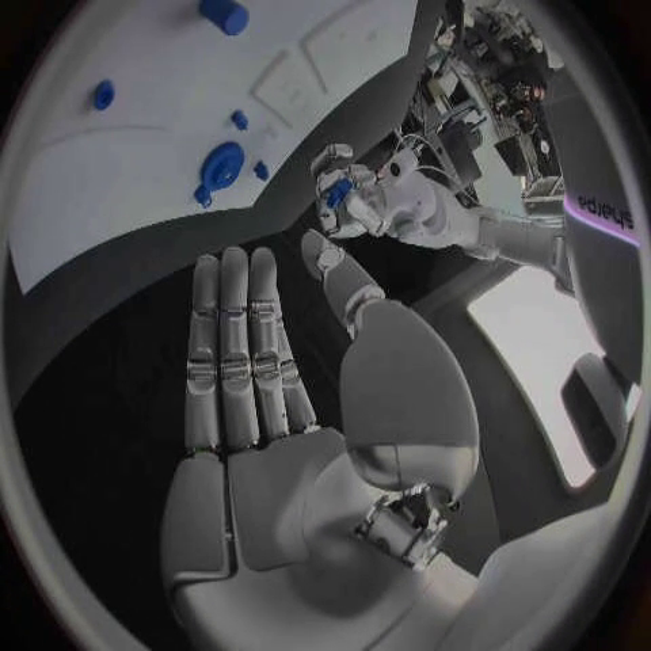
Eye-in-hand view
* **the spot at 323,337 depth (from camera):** 156 cm
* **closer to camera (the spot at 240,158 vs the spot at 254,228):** the spot at 240,158
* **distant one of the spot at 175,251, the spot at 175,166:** the spot at 175,251
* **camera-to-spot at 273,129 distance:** 19 cm
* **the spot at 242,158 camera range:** 19 cm
